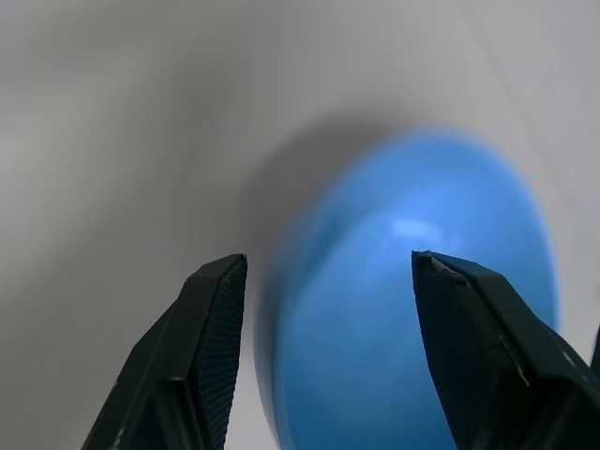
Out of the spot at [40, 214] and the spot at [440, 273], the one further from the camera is the spot at [40, 214].
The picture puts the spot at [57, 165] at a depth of 12.0 cm.
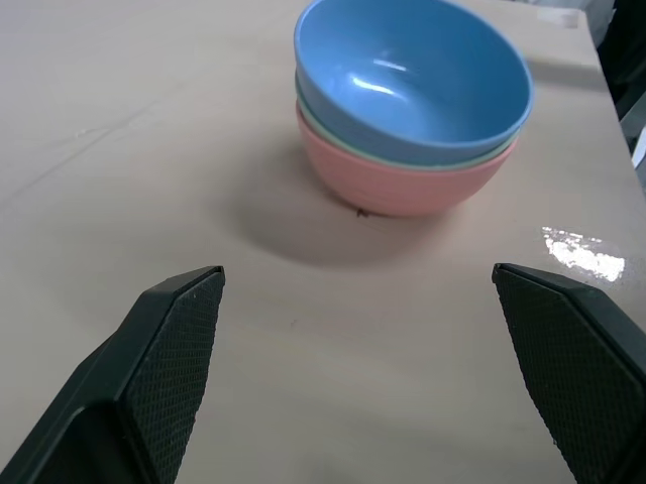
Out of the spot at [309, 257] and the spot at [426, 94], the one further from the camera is the spot at [426, 94].
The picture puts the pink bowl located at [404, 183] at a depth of 19.9 cm.
